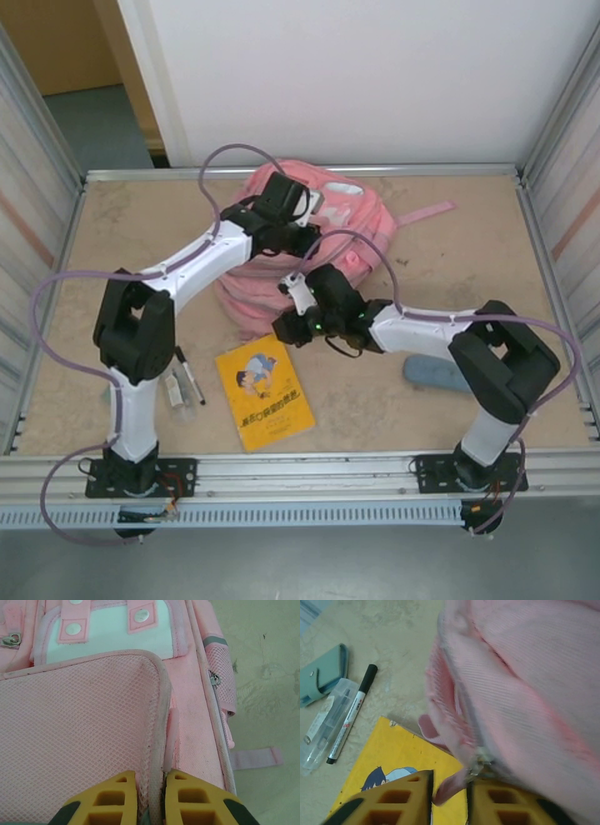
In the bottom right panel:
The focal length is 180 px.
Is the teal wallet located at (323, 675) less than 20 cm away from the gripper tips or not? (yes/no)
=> no
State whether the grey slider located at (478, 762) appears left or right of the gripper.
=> right
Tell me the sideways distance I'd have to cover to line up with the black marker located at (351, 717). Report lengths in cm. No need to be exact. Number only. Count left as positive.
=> 13
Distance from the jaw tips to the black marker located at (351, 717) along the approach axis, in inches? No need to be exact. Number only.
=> 6
